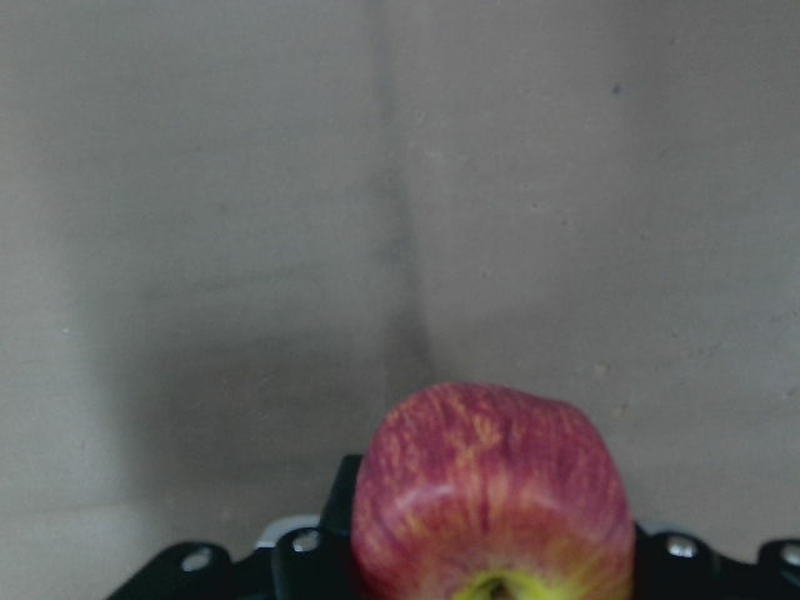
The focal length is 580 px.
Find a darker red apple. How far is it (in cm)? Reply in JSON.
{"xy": [490, 494], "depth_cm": 10.4}
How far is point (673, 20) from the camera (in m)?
0.151
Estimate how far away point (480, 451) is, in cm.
10.8
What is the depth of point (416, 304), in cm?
16.8
